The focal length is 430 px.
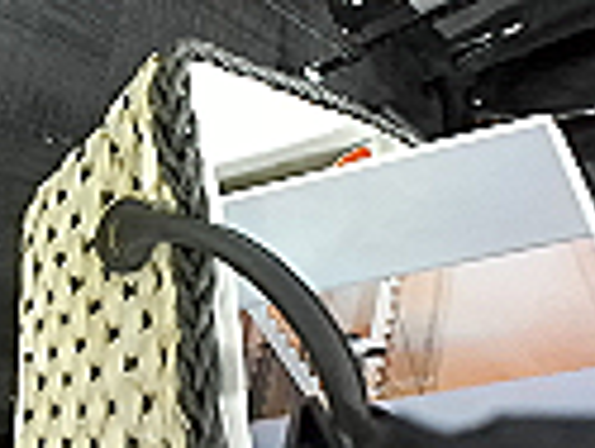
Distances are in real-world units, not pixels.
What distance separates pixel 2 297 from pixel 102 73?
0.424 meters

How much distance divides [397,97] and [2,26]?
46.78 inches

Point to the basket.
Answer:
[107, 307]

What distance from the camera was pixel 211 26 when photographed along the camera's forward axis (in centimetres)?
94.8

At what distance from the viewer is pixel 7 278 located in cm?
60.0

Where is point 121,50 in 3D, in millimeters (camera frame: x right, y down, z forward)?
(-332, -328, 780)

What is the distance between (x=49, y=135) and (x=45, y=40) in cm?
16.3

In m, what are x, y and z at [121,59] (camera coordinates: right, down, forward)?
(-0.331, -0.310, 0.778)

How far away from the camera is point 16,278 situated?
609 millimetres

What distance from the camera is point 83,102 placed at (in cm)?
71.7

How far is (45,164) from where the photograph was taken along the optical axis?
2.178 ft

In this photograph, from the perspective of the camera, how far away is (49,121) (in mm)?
672

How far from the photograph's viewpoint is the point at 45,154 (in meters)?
0.662

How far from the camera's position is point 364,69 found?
54.37 inches
